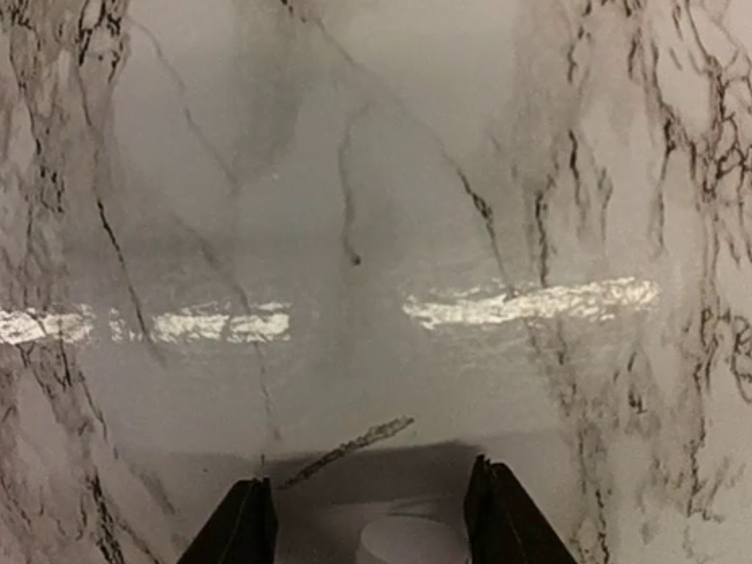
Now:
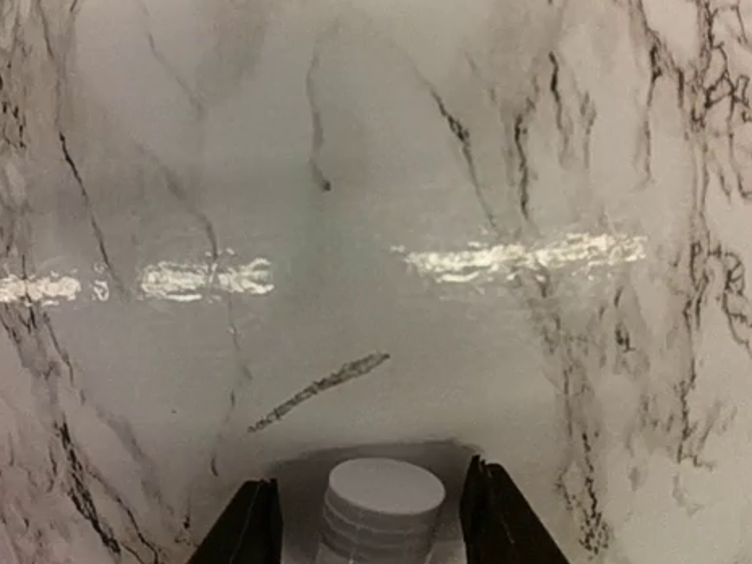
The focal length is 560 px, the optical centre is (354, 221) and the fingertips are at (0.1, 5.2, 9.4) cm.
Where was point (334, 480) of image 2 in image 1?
[365, 538]
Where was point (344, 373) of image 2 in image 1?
[370, 436]
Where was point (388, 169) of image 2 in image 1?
[415, 244]
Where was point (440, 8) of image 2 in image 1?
[465, 88]
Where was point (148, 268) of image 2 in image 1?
[183, 332]
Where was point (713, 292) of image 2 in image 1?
[723, 354]
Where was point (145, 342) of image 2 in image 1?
[178, 402]
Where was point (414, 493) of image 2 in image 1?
[439, 550]
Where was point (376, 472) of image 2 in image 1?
[403, 529]
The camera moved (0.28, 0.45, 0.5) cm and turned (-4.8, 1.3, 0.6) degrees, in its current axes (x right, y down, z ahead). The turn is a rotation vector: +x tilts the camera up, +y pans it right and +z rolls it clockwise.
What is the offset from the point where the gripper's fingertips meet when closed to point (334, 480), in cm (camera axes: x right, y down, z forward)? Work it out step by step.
In image 1: (365, 538)
Lens distortion: too large to triangulate
Depth ≈ 8.9 cm
Right of the camera ≈ -0.3 cm
Down from the camera ≈ 4.4 cm
Offset = (right, down, depth) − fingertips = (-0.3, 4.4, 8.9) − (0.1, 5.2, 9.4) = (-0.4, -0.8, -0.5) cm
Would the fingertips close on that exact spot? yes
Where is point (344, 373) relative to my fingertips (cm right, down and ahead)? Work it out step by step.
In image 1: (370, 436)
Lens distortion: too large to triangulate
Depth ≈ 9.5 cm
Right of the camera = (x − centre x) × depth ÷ focal length = (344 − 354) × 9.5 ÷ 560 = -0.2 cm
Down from the camera = (y − centre y) × depth ÷ focal length = (373 − 221) × 9.5 ÷ 560 = 2.6 cm
Offset = (right, down, depth) − fingertips = (-0.2, 2.6, 9.5) − (0.1, 5.2, 9.4) = (-0.3, -2.6, 0.1) cm
Would the fingertips close on that exact spot? no
